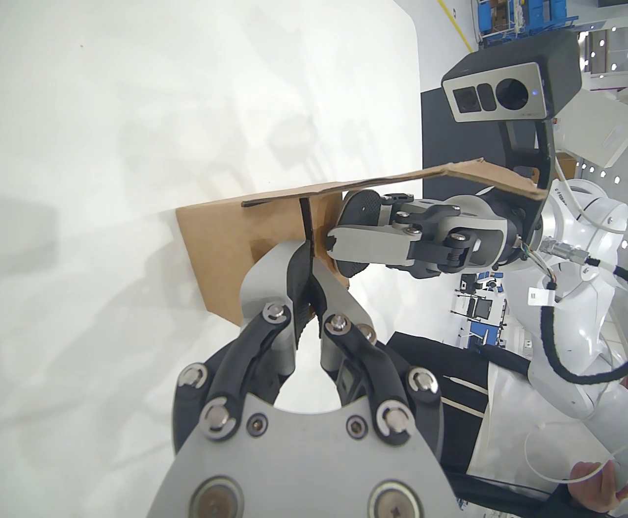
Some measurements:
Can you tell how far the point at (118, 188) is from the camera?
13.5 centimeters
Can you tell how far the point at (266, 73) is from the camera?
19.8 centimeters
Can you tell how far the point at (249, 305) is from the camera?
10.2 centimeters
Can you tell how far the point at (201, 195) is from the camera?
17.3 centimeters
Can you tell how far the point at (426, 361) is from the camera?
73.0 centimeters
